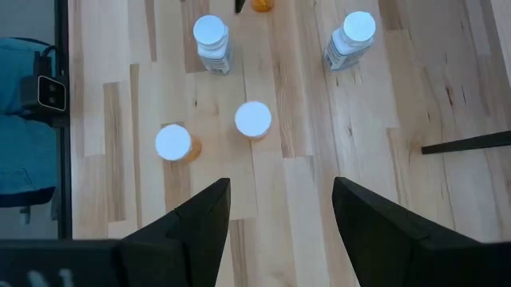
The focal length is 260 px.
the cap at <172, 140> distance to camera (metres): 0.320
the cap at <172, 140> - width (metres): 0.045
